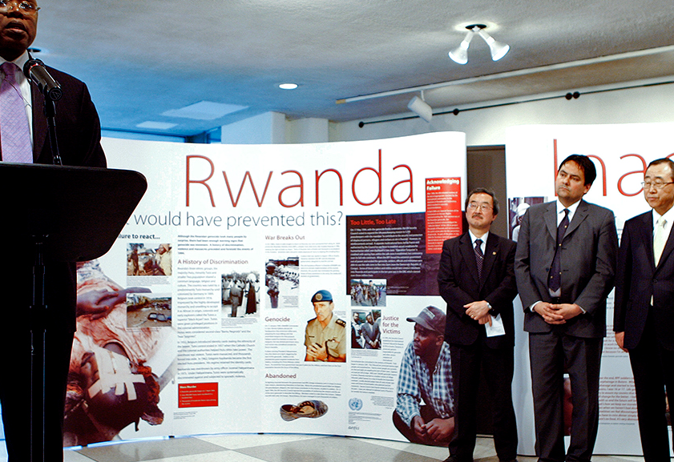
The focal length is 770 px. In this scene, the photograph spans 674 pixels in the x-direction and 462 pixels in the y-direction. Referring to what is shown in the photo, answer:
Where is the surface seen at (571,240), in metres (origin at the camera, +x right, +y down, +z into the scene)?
(1.28, 0.05, 4.22)

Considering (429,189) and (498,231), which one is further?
(498,231)

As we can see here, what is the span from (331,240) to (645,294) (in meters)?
2.19

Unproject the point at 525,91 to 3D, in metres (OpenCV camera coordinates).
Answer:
(2.04, -1.51, 8.37)

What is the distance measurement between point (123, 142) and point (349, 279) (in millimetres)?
1795

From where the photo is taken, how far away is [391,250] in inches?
205

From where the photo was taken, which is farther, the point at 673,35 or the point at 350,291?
the point at 673,35

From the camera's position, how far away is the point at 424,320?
5069mm

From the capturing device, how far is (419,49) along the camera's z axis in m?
6.80

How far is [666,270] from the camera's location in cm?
383

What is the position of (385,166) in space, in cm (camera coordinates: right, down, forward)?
(33, -44, 525)

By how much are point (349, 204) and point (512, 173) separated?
1.12 m

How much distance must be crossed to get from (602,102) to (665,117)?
66 centimetres

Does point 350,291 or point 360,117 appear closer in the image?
point 350,291

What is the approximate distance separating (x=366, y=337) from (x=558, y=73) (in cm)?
380

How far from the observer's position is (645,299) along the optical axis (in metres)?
3.87

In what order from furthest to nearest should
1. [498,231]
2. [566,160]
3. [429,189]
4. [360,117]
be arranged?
1. [360,117]
2. [498,231]
3. [429,189]
4. [566,160]

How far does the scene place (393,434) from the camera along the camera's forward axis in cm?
518

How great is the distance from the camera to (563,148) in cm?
492

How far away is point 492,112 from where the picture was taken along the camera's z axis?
8836 millimetres

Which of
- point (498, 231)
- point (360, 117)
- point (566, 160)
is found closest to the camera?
point (566, 160)

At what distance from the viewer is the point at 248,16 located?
5.82m

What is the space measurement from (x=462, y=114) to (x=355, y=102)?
4.18 feet
